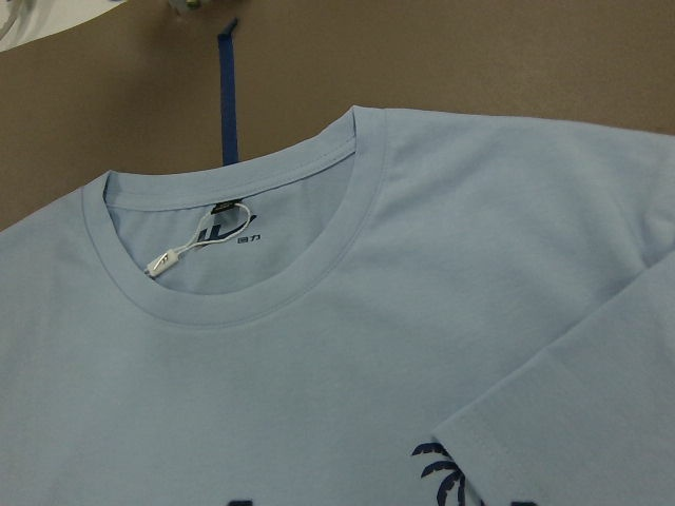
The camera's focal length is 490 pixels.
What distance separates the spot at column 403, row 287 from the camera?
A. 7.2 centimetres
B. 24.3 centimetres
C. 13.2 centimetres
B.
For this image, determine the depth of the spot at column 600, row 183.
A. 15.6 centimetres
B. 23.4 centimetres
B.
Quick check: how far is the spot at column 403, row 287 from the spot at column 559, row 163?
A. 3.7 centimetres
B. 16.2 centimetres
C. 6.1 centimetres
D. 9.9 centimetres
D.
How far does the spot at column 19, row 123 lie from the point of view of this shot?
A. 9.5 centimetres
B. 35.7 centimetres
C. 23.0 centimetres
D. 14.8 centimetres
B.
